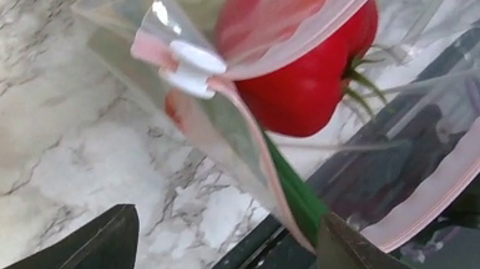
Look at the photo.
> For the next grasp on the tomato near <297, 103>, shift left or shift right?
Right.
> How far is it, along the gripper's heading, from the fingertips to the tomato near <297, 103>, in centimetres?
About 7.1 cm.
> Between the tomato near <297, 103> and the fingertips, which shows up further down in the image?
The fingertips.
